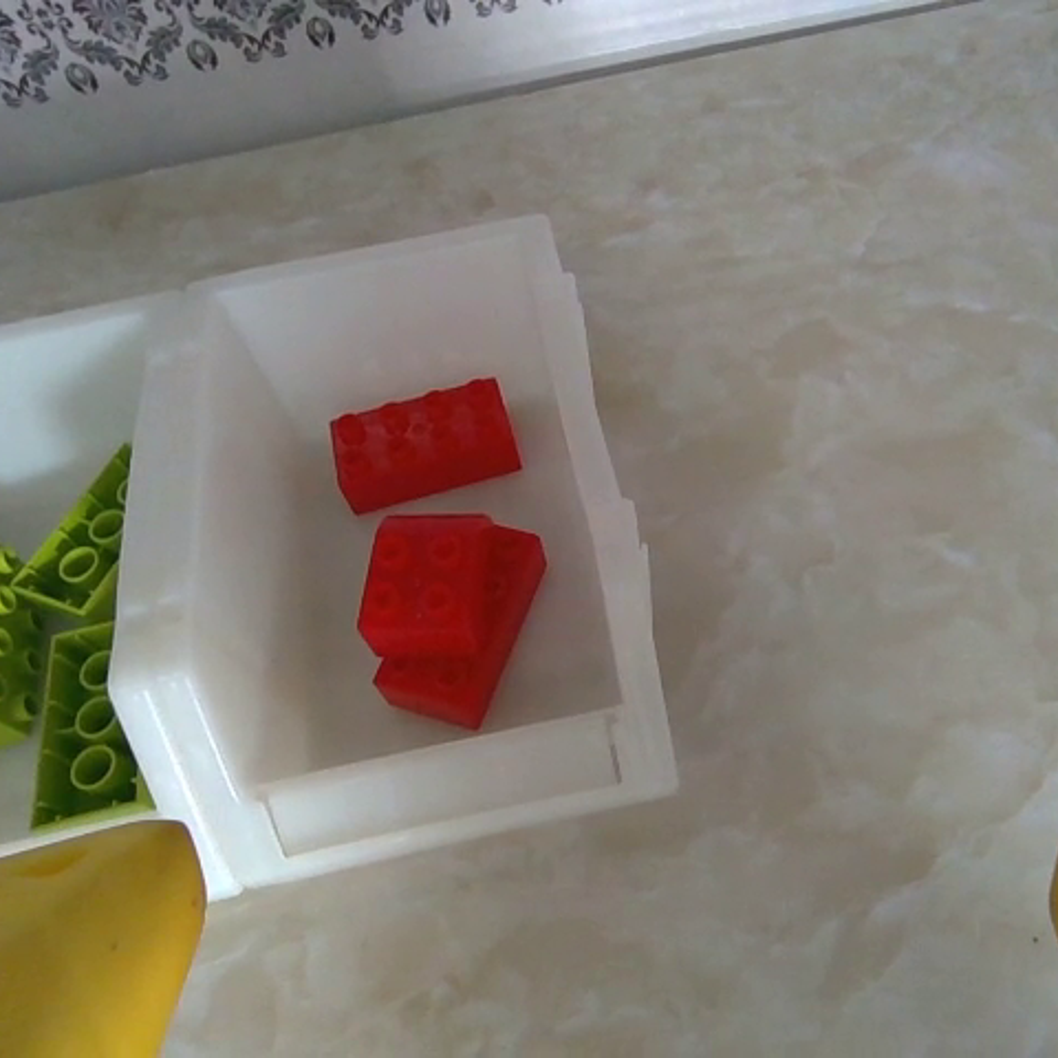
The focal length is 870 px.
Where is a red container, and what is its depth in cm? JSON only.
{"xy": [613, 583], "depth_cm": 21.5}
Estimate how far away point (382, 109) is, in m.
0.47
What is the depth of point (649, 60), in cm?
47.0
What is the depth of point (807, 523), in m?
0.31
